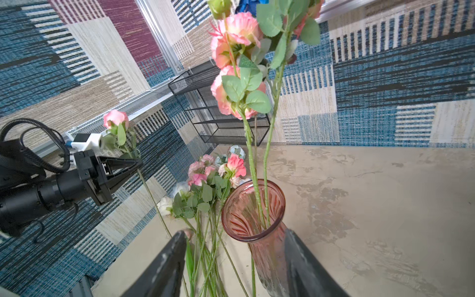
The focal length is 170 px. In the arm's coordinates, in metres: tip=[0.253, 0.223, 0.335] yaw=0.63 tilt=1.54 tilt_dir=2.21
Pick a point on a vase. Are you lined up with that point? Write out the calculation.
Vase: pixel (266, 258)
Spot straight below the gripper: below the image
Offset right in the image ≈ -0.019 m
Offset up in the image ≈ 0.088 m
Image right, in the arm's axes = (cos(yaw), sin(yaw)) = (cos(0.63), sin(0.63)) = (0.808, 0.589)
Image up, in the arm's axes = (-sin(yaw), cos(yaw)) = (-0.589, 0.808)
Move = offset right × image right + offset up × image up = -0.019 × (0.808, 0.589) + 0.088 × (-0.589, 0.808) = (-0.067, 0.060) m
New position = tip + move = (0.253, 0.223) + (-0.067, 0.060) = (0.186, 0.283) m
Distance to move = √((-0.067)² + 0.060²) = 0.090 m
Lined up (within 0.02 m)? 0.090 ≥ 0.02, so no
